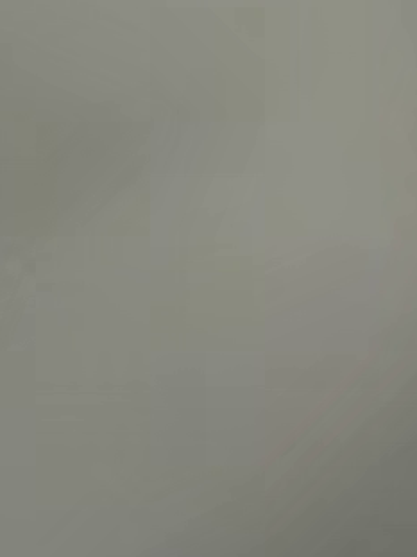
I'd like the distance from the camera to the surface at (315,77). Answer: about 12.8in
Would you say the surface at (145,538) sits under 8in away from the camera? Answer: no
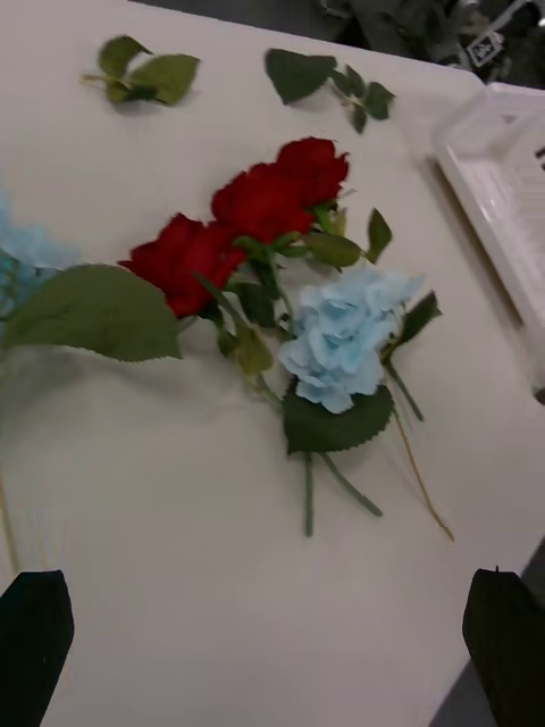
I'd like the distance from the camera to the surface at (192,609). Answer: about 11.6in
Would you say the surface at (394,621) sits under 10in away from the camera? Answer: no
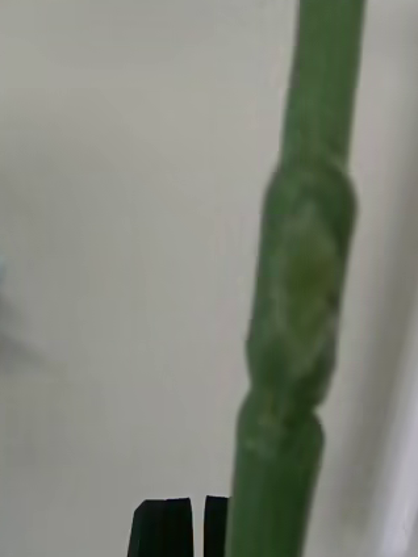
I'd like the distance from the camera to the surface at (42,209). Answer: about 13.7in
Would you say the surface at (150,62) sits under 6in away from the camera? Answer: no
